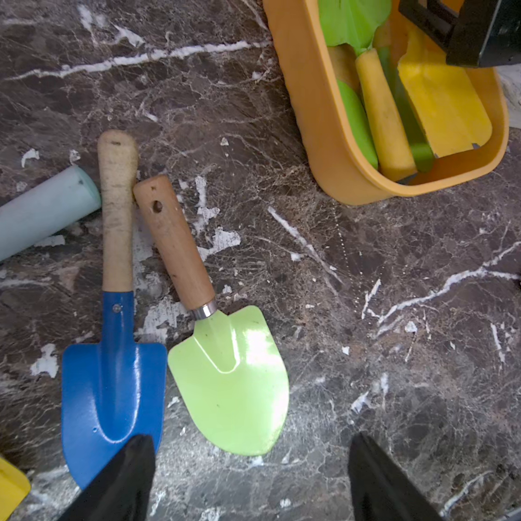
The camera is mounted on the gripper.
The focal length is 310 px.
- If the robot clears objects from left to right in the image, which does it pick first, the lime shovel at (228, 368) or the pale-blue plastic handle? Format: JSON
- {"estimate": "the pale-blue plastic handle"}
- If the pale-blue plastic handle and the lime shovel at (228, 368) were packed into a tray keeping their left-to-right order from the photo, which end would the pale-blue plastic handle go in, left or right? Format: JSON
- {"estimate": "left"}
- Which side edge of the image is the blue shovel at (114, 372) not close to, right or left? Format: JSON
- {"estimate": "right"}
